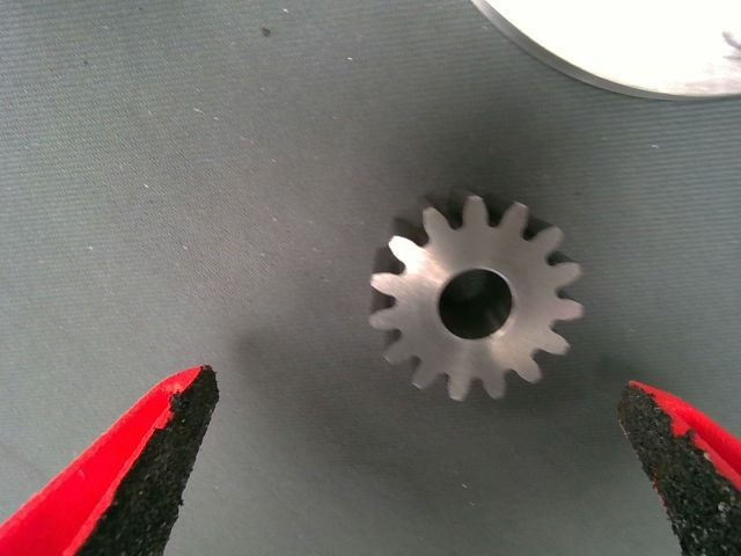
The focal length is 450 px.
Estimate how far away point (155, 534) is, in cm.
7.3
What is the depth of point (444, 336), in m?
0.092
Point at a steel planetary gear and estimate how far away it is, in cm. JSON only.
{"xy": [494, 251], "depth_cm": 9.0}
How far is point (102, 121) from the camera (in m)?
0.104
